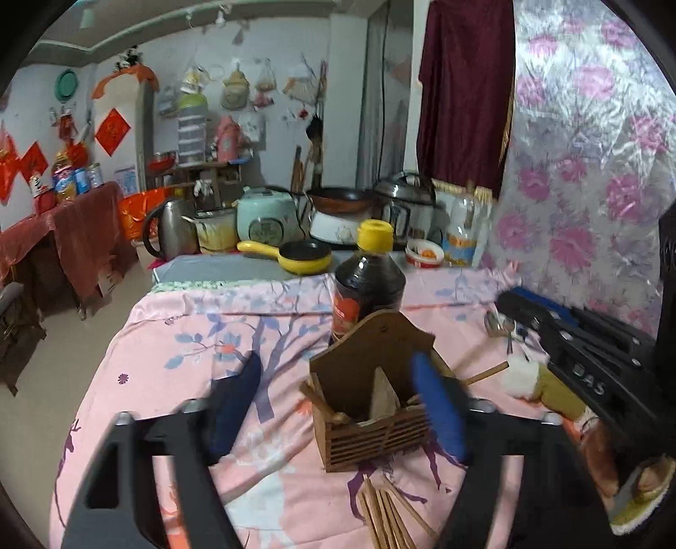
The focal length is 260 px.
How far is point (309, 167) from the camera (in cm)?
213.7
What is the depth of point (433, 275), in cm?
68.0
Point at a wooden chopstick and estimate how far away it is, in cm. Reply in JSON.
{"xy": [391, 487], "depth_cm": 24.6}
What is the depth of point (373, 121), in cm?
188.2
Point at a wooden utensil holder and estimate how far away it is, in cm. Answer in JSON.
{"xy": [383, 340], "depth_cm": 25.3}
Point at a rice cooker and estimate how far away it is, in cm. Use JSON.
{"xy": [266, 212], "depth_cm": 78.7}
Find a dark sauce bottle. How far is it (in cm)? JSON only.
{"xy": [369, 281], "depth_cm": 24.9}
